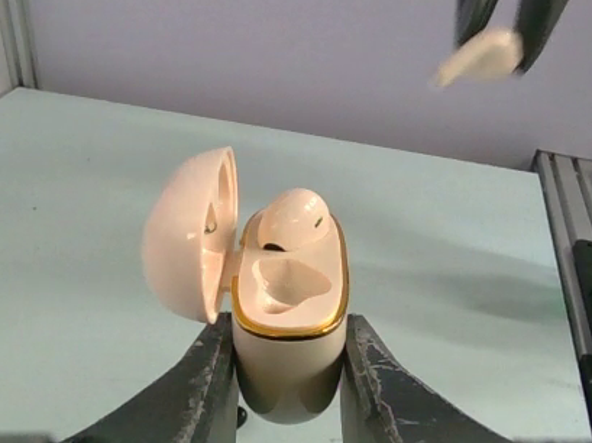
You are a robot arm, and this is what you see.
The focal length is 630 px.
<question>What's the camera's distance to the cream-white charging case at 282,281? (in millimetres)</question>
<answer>It's about 125 millimetres away.</answer>
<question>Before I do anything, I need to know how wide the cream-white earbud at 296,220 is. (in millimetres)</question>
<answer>Around 17 millimetres, I'd say.</answer>
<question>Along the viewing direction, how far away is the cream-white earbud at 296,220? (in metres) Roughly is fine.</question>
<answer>Estimated at 0.14 metres.</answer>
